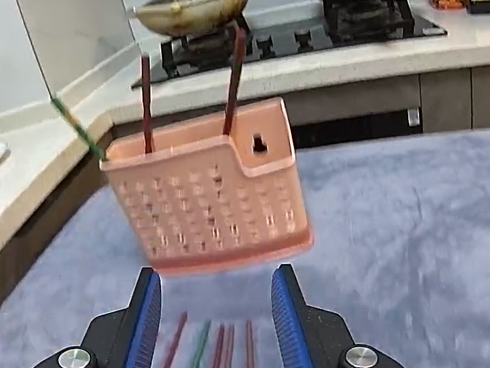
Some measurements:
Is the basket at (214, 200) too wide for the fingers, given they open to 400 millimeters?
No
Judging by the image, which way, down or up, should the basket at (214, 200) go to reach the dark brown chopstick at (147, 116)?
Up
